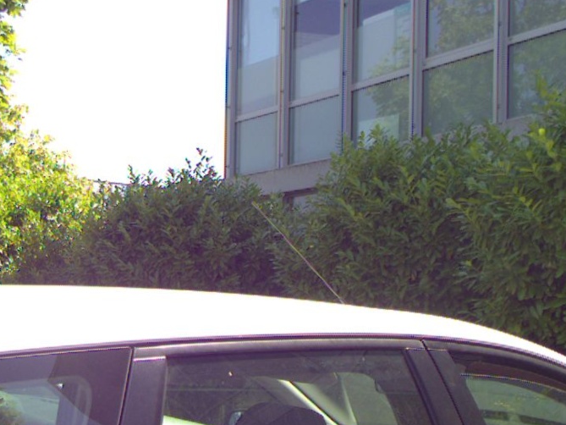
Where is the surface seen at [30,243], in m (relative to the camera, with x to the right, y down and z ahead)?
(-3.47, 0.38, 11.15)

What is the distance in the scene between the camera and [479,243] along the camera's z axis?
6220 mm

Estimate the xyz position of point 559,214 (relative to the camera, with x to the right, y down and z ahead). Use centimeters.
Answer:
(167, 4, 568)

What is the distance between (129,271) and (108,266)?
385 millimetres

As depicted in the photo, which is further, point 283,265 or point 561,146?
point 283,265

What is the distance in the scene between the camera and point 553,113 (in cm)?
600

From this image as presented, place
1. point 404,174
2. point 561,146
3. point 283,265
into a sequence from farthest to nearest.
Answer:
point 283,265 > point 404,174 > point 561,146

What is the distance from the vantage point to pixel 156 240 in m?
8.96

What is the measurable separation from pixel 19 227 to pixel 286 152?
451 centimetres

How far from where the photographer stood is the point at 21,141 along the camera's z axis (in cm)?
1965

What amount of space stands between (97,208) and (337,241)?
10.3 feet

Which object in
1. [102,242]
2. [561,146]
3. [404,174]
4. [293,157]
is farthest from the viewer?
[293,157]

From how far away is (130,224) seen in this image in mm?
9284

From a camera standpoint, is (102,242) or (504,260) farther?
(102,242)

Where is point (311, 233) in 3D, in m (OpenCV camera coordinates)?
(0.25, 0.19, 8.11)

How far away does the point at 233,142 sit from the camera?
566 inches

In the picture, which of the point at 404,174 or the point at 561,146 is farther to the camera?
the point at 404,174

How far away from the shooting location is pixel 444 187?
24.3 feet

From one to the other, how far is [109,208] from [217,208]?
126cm

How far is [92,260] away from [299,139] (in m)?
5.03

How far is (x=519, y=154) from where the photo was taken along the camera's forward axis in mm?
6126

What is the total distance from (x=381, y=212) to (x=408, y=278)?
62 cm

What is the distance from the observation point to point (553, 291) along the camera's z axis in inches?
233
